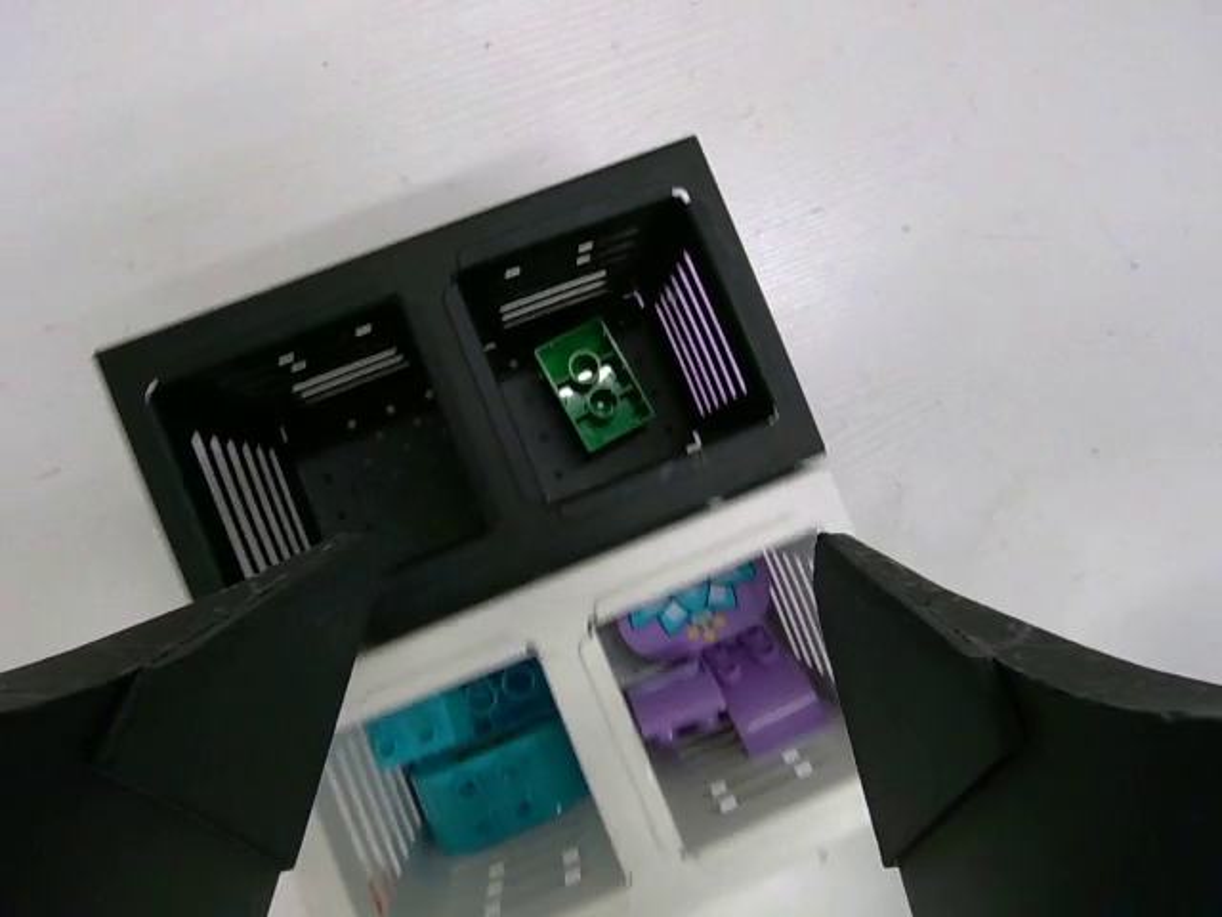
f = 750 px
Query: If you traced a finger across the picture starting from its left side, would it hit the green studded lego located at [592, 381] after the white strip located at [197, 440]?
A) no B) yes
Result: B)
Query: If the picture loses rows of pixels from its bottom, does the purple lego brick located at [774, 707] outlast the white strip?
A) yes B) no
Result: B)
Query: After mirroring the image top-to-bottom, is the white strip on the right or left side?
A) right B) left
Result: B)
